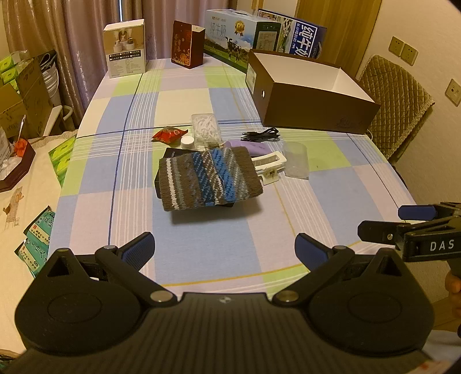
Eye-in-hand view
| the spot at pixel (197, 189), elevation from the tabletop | 61mm |
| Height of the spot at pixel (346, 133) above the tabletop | 0mm |
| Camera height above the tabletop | 298mm |
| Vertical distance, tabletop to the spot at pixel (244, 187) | 63mm |
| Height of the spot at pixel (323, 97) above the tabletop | 98mm |
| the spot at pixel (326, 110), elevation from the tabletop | 64mm |
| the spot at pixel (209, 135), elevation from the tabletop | 17mm |
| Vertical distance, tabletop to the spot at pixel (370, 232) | 162mm |
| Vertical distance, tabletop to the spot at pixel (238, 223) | 0mm |
